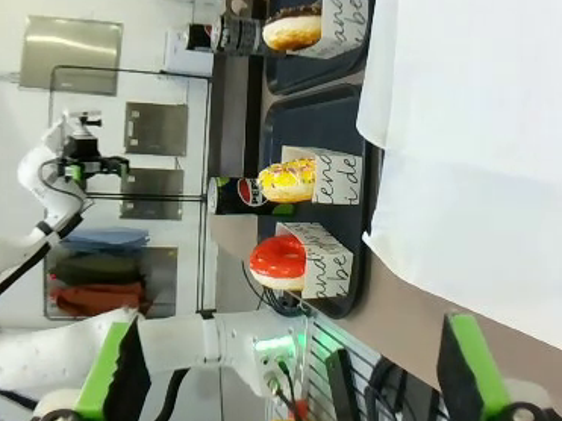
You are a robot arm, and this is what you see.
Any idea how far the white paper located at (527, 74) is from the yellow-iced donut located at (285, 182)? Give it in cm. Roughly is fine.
Approximately 29 cm.
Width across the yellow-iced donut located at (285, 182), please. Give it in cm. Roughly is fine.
Approximately 4 cm.
